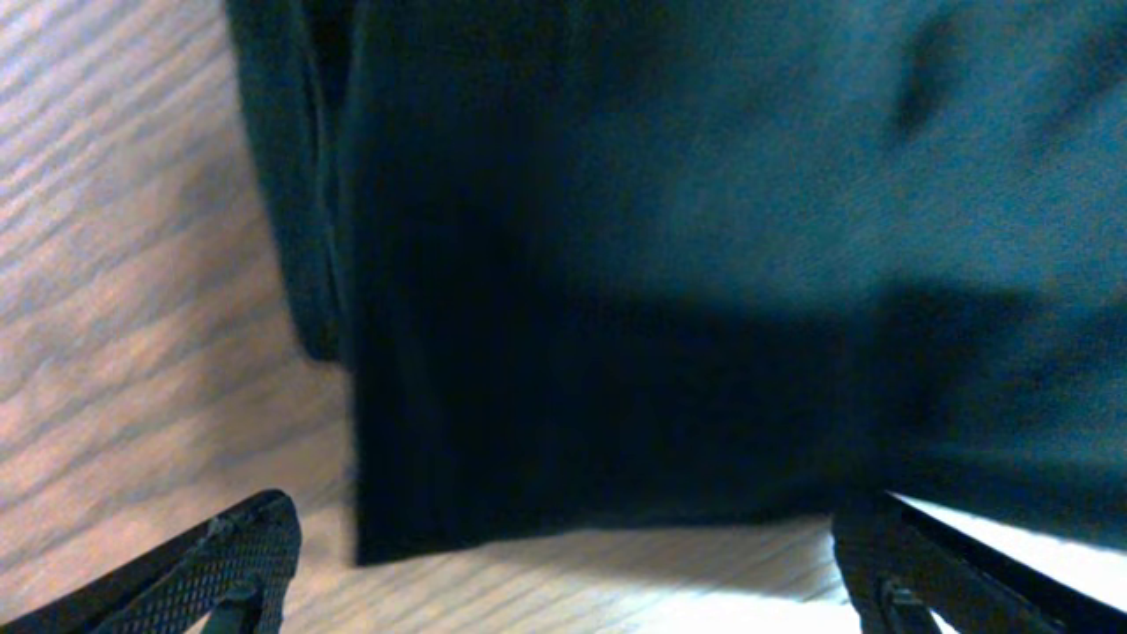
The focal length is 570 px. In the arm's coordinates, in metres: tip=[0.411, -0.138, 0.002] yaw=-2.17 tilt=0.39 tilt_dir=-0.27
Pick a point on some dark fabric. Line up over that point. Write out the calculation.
Dark fabric: pixel (701, 245)
Spot straight below the gripper: (572, 494)
Error right in the picture ≈ 0.022 m
Error up in the picture ≈ 0.046 m
Picture right, in the arm's axes = (cos(yaw), sin(yaw)) = (cos(-2.17), sin(-2.17)) = (-0.564, -0.826)
Picture up, in the arm's axes = (-sin(yaw), cos(yaw)) = (0.826, -0.564)
Move = error right * picture right + error up * picture up = 0.022 * (-0.564, -0.826) + 0.046 * (0.826, -0.564) = (0.026, -0.044) m
New position = tip + move = (0.411, -0.138) + (0.026, -0.044) = (0.437, -0.182) m
Length of the move = sqrt(0.026^2 + (-0.044)^2) = 0.051 m
Lined up to begin with (within 0.02 m)? 0.051 >= 0.02, so no
